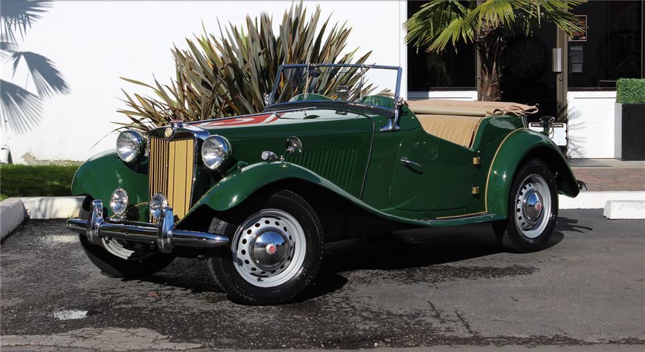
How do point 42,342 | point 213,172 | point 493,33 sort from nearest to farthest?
point 42,342, point 213,172, point 493,33

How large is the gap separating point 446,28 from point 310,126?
4.82 m

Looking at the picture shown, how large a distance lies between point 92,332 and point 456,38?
6532 mm

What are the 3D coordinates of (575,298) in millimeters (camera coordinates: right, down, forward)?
(1606, 775, 4930)

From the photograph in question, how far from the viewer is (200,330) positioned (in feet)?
13.8

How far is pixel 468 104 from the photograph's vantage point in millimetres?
6848

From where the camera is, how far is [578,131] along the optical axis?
12.8 m

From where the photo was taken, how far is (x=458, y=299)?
488 cm

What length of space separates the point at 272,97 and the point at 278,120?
86 cm

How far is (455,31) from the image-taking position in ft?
30.9

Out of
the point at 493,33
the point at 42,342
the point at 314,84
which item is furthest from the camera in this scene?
the point at 493,33

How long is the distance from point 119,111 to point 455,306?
559 cm

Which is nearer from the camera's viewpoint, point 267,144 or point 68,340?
point 68,340

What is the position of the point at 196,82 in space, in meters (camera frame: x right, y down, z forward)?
(-1.48, -1.10, 9.11)

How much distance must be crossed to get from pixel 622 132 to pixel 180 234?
31.8 ft

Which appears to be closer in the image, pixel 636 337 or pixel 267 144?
pixel 636 337

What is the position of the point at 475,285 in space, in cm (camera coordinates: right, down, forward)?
(104, 74, 528)

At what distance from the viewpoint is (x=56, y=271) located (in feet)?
18.9

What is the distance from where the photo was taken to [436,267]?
19.2 feet

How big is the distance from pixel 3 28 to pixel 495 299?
9736 millimetres

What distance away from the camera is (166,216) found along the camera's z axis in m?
4.52

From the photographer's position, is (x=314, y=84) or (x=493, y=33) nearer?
(x=314, y=84)

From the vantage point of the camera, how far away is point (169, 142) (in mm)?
5137
